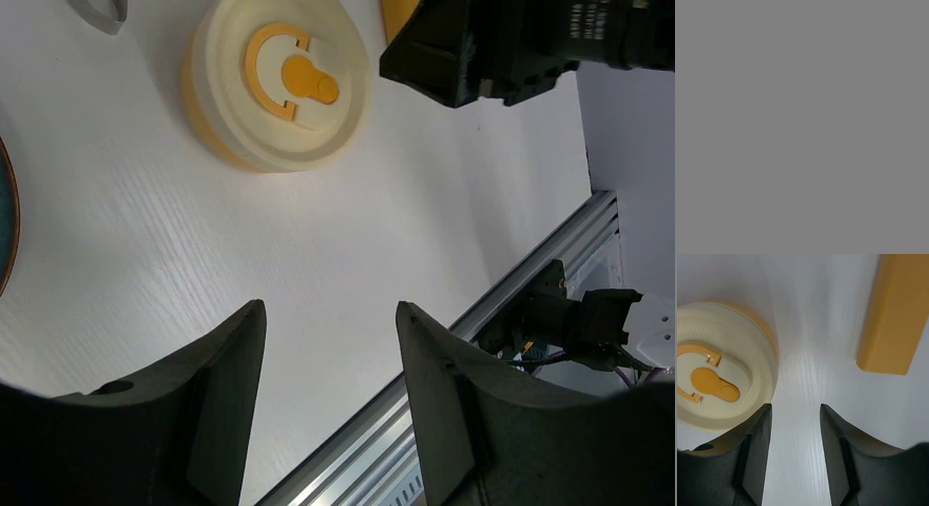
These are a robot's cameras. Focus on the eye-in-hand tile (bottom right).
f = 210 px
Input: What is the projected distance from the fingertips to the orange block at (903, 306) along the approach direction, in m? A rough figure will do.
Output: 0.09
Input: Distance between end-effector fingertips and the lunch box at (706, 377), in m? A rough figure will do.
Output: 0.08
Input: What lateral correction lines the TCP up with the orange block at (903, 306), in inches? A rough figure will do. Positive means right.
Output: +4
